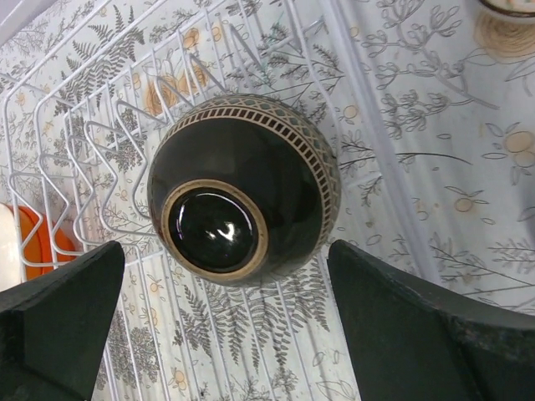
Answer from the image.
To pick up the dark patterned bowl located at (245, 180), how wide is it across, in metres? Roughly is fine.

0.10

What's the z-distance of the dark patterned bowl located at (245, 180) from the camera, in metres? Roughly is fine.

0.16

